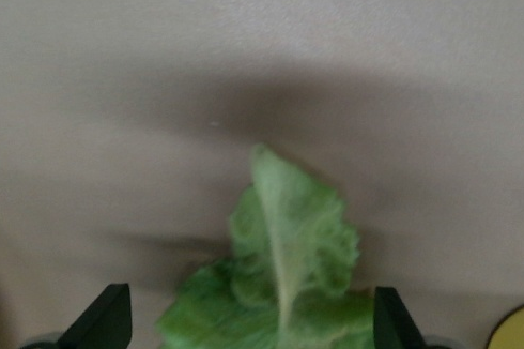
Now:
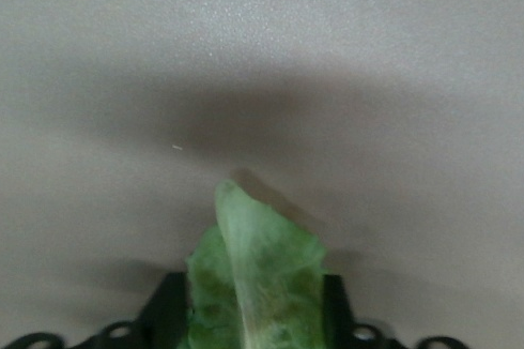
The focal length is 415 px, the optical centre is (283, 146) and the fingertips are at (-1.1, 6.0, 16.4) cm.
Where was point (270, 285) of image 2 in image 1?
[298, 233]
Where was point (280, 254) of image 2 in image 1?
[306, 205]
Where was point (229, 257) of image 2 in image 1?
[263, 210]
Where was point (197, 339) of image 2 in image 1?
[239, 283]
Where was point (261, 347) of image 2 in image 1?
[293, 287]
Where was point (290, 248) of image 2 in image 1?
[314, 200]
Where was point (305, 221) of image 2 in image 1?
[326, 183]
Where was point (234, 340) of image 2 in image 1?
[270, 282]
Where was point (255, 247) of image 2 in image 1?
[284, 200]
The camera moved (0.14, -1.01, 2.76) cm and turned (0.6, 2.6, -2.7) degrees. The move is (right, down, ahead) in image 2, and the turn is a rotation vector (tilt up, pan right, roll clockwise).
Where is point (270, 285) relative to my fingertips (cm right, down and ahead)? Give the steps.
Same point in image 1: (298, 233)
Lens distortion: small
Without the rotation = (298, 233) rotated by (-0.6, -2.6, 2.7) degrees = (275, 238)
Disparity in y = 238 − 285 = -47 px
Pixels from centre = 238 − 146 = 92 px
Depth = (focal length × move down − pixels from centre × move ahead) ÷ disparity = (415 × (-1.01) − 92 × 2.76) ÷ (-47) = (-419.15 − 253.92) ÷ (-47) = -673.07 ÷ (-47) = 14.3 cm
Right of the camera = (x − centre x) × depth ÷ focal length = (270 − 283) × 14.3 ÷ 415 = -0.4 cm
Down from the camera = (y − centre y) × depth ÷ focal length = (285 − 146) × 14.3 ÷ 415 = 4.8 cm
From the fingertips = (right, down, depth) − fingertips = (-0.4, 4.8, 14.3) − (-1.1, 6.0, 16.4) = (0.7, -1.2, -2.1) cm
Would the fingertips close on that exact spot? maybe
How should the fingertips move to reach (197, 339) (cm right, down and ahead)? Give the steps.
Same point in image 1: (239, 283)
Lens distortion: small
Without the rotation = (239, 283) rotated by (-0.6, -2.6, 2.7) degrees = (213, 286)
Disparity in y = 286 − 339 = -53 px
Pixels from centre = 286 − 146 = 140 px
Depth = (focal length × move down − pixels from centre × move ahead) ÷ disparity = (415 × (-1.01) − 140 × 2.76) ÷ (-53) = (-419.15 − 386.4) ÷ (-53) = -805.55 ÷ (-53) = 15.2 cm
Right of the camera = (x − centre x) × depth ÷ focal length = (197 − 283) × 15.2 ÷ 415 = -3.1 cm
Down from the camera = (y − centre y) × depth ÷ focal length = (339 − 146) × 15.2 ÷ 415 = 7.1 cm
From the fingertips = (right, down, depth) − fingertips = (-3.1, 7.1, 15.2) − (-1.1, 6.0, 16.4) = (-2.0, 1.1, -1.2) cm
Would the fingertips close on that exact spot? maybe
